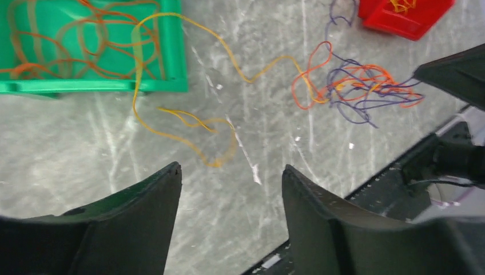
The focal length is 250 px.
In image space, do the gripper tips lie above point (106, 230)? yes
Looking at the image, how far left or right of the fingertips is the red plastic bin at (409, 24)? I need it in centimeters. 27.2 centimeters right
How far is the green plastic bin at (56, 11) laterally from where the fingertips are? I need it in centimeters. 19.4 centimeters left
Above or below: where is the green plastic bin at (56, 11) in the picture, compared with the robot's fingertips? above
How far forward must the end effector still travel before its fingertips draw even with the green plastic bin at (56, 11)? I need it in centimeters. ~18.7 centimeters
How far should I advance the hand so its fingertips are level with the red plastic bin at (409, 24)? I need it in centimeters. ~31.0 centimeters
